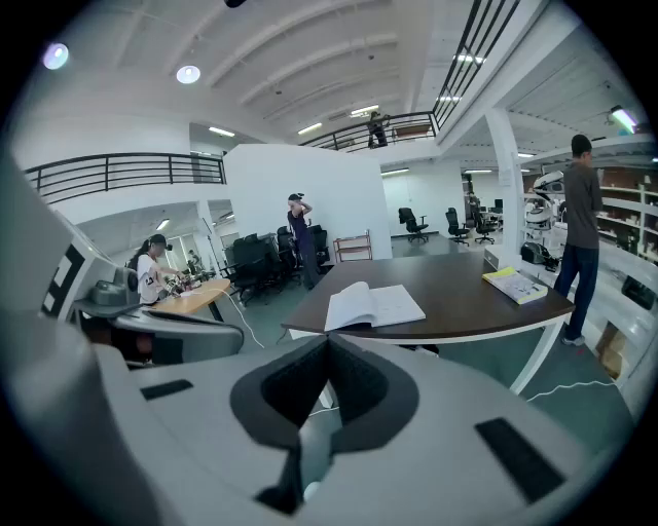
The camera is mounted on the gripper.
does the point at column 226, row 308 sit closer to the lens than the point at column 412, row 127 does Yes.
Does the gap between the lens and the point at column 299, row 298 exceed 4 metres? No.
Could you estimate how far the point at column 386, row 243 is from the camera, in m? Approximately 2.87 metres.
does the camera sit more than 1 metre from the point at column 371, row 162 Yes.
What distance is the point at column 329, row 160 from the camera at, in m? Approximately 2.77 metres.
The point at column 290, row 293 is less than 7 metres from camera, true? Yes.
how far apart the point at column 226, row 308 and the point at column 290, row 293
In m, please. Approximately 1.27 metres.
